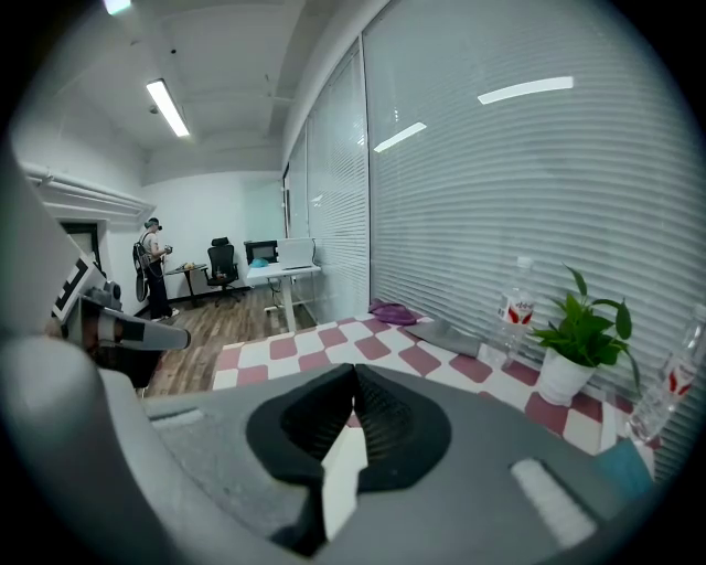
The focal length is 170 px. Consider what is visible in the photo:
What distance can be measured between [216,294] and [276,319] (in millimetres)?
1938

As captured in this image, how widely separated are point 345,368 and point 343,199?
1.005m

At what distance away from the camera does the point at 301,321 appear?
2.041 metres

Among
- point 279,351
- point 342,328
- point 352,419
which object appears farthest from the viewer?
point 342,328

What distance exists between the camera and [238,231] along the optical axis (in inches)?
112.57

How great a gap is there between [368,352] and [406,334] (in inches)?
4.93

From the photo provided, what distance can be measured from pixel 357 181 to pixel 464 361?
862mm

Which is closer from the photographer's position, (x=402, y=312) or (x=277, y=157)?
(x=402, y=312)

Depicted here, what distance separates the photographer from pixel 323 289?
1506 millimetres

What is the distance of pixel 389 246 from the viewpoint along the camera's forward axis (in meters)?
0.666

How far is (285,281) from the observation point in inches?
55.35

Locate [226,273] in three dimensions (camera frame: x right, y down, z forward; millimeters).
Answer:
(-2413, -196, 2702)

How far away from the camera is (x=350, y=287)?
1.015m

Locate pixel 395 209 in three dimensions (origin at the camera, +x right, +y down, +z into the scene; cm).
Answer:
(15.8, -28.8, 60.4)

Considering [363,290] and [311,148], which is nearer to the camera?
[363,290]

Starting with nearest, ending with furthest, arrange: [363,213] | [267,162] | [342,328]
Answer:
[342,328], [363,213], [267,162]

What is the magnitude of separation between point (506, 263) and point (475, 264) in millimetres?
81

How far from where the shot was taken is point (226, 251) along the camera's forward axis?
2686 millimetres

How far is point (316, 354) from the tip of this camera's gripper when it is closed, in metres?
0.286

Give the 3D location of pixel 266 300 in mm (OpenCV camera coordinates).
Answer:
(-1538, 301, 2710)

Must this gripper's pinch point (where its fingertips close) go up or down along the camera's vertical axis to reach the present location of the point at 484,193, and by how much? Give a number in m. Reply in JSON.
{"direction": "up", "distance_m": 0.277}

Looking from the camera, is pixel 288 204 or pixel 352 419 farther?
pixel 288 204

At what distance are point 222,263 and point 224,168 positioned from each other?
1.940 m

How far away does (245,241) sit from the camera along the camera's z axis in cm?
295.8

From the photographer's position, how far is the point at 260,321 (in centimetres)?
201.7

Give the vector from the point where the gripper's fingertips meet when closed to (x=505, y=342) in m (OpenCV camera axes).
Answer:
(0.311, 0.066, 0.150)

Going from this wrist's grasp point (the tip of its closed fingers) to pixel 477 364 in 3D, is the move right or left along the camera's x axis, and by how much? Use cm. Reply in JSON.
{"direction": "right", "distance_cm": 26.9}
